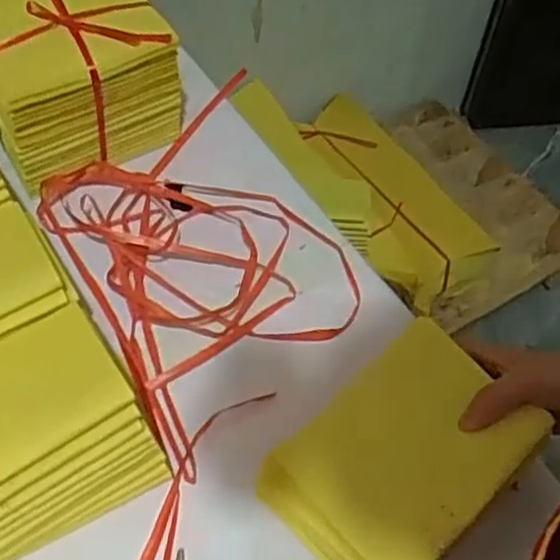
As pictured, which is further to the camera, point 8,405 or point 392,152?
point 392,152

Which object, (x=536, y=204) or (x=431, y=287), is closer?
(x=431, y=287)

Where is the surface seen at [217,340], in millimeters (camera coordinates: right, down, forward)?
(-52, 50, 613)

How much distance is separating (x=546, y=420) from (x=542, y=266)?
1251 mm

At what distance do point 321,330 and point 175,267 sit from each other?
5.63 inches

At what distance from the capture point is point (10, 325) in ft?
1.72

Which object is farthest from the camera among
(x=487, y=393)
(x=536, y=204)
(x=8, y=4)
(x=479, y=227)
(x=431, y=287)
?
(x=536, y=204)

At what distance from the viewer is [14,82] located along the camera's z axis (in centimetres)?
61.3

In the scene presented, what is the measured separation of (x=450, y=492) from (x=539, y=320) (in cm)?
132.6

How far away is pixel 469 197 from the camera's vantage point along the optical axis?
1716 mm

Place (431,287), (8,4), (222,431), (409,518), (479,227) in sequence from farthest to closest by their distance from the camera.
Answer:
(479,227) → (431,287) → (8,4) → (222,431) → (409,518)

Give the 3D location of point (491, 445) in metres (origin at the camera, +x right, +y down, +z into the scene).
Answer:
(0.135, 0.106, 0.484)

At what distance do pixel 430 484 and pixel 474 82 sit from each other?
168.0 centimetres

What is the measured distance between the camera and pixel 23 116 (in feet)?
2.03

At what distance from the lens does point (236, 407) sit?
58.0 cm

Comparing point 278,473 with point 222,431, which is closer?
point 278,473

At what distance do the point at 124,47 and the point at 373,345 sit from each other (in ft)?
1.08

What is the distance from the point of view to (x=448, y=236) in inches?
61.73

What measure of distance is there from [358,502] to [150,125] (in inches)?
16.41

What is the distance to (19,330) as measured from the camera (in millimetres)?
523

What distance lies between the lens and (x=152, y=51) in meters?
0.63

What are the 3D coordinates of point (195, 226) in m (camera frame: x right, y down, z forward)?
(-0.079, -0.050, 0.680)

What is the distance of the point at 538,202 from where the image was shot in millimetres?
1815
